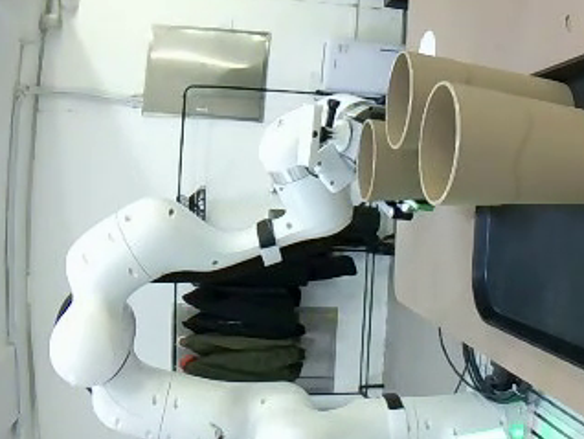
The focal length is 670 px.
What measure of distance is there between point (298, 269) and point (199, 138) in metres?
1.06

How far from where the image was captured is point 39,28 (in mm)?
3924

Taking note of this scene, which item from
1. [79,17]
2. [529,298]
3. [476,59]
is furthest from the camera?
[79,17]

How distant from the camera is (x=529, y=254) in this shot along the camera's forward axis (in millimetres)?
635

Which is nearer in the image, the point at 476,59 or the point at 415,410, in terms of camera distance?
the point at 476,59

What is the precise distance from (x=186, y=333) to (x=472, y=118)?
3.78 metres

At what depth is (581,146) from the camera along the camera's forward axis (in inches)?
16.64

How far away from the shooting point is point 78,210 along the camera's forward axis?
13.752 feet

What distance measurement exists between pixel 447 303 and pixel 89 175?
365.3 centimetres

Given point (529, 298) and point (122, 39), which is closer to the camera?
point (529, 298)

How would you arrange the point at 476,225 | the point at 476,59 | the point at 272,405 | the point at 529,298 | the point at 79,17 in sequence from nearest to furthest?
1. the point at 529,298
2. the point at 476,225
3. the point at 476,59
4. the point at 272,405
5. the point at 79,17

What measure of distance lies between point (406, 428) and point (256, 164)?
11.293ft

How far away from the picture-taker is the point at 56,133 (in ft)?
13.52

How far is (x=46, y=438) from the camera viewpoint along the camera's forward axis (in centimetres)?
430.2

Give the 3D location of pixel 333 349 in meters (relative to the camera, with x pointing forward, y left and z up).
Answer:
(4.330, -0.264, -0.858)

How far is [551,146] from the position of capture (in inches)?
16.46

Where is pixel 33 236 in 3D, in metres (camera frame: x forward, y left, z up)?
(4.175, 1.704, -0.085)

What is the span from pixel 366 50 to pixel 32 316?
2801mm

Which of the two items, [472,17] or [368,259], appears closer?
[472,17]

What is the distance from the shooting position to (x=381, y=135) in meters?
0.63

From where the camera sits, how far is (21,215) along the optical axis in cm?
396.2

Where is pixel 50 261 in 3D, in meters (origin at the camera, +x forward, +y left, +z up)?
(4.203, 1.598, -0.254)

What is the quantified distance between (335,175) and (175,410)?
417 mm
